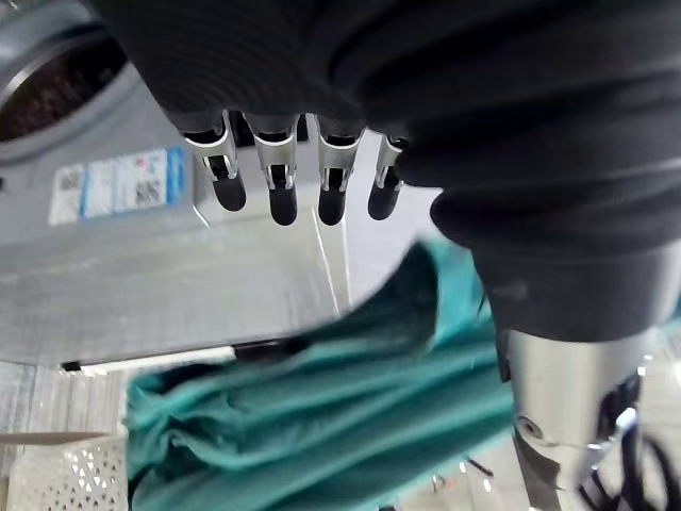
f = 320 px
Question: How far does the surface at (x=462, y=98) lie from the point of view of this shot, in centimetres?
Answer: 5.2 centimetres.

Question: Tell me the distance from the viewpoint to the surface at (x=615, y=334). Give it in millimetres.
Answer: 64 millimetres.

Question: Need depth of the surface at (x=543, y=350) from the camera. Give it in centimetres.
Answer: 7.7 centimetres.

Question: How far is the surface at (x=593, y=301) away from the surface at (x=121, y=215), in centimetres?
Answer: 32.3 centimetres.

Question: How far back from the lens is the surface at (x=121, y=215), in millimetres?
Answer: 273 millimetres.

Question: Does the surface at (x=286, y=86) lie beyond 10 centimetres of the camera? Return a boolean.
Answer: False

